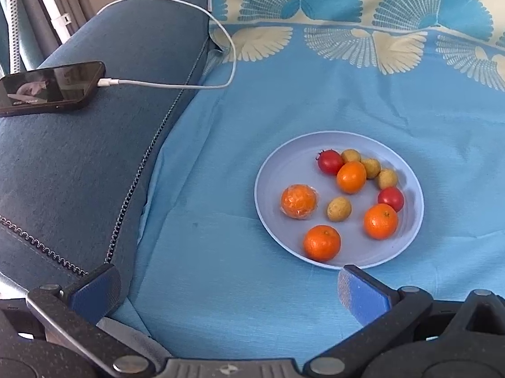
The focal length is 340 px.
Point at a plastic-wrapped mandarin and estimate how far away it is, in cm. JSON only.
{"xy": [299, 202], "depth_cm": 34.9}
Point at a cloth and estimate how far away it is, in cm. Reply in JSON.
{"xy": [466, 179], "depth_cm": 36.5}
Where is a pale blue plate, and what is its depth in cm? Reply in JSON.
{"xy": [272, 210], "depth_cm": 36.7}
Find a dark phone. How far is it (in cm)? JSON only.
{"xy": [43, 90], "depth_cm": 31.6}
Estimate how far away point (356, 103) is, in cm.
47.3
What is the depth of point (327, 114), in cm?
46.7
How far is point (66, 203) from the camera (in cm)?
28.2
